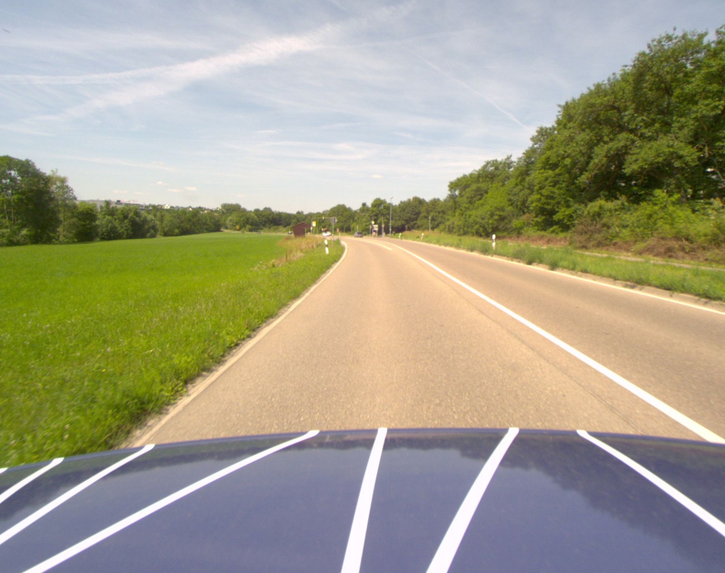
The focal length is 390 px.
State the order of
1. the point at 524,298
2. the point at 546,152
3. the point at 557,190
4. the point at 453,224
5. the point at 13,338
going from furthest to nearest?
the point at 453,224 → the point at 546,152 → the point at 557,190 → the point at 524,298 → the point at 13,338

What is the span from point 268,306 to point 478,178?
180 feet

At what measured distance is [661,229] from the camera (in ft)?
52.5

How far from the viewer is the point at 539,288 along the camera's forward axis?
34.0ft

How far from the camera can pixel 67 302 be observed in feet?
39.2

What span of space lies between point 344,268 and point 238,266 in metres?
8.05

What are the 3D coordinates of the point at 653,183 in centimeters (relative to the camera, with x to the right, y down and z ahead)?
(2063, -723, 2551)

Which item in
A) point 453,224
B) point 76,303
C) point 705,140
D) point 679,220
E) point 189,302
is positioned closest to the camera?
point 189,302

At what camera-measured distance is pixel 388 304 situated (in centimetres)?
908

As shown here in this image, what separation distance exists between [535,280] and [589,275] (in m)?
1.53

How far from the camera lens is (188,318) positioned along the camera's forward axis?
7.44m

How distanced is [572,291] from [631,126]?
18003 millimetres

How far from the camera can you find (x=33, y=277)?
57.9 feet

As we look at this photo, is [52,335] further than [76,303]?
No

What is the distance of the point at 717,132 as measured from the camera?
18.1 m

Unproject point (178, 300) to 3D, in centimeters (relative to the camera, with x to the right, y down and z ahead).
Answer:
(-467, 28, 1041)

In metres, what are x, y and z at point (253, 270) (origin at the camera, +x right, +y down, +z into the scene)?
(-5.62, -0.95, 20.73)

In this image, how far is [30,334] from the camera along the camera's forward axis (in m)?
7.41

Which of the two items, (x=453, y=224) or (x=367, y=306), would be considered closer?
(x=367, y=306)

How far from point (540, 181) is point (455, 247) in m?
8.47

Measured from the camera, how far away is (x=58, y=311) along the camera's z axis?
34.1 ft

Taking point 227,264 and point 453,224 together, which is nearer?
point 227,264

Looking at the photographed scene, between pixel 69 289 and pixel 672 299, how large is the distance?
18.1m
